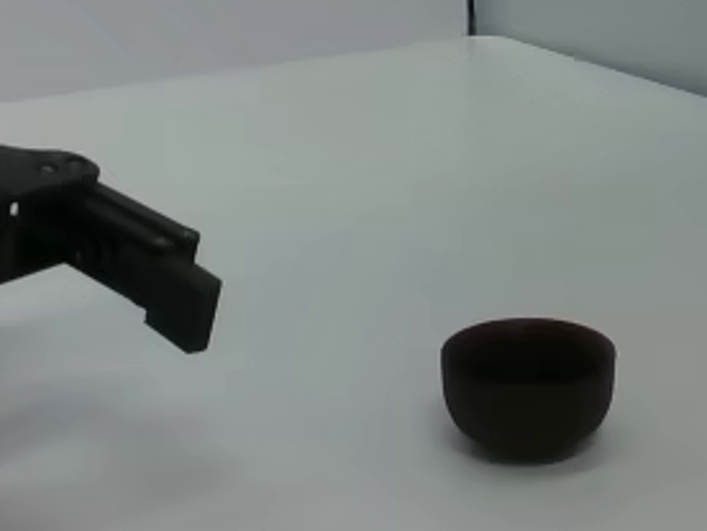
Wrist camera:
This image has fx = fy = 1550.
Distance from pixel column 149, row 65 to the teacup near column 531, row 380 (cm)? 50.8 cm
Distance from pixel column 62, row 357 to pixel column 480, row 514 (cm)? 17.8 cm
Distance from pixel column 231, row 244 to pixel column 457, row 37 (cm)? 40.9 cm
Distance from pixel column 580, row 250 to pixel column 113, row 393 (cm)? 20.7 cm
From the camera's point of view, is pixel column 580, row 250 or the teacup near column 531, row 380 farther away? Pixel column 580, row 250
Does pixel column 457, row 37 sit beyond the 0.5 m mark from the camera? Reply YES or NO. YES
